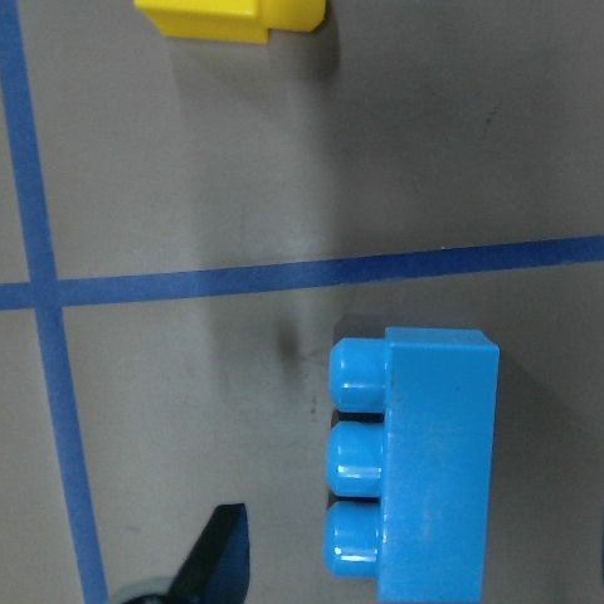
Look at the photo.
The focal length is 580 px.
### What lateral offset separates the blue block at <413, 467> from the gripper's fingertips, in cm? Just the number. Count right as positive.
-0.3

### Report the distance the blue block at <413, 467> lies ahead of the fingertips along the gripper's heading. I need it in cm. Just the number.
3.6

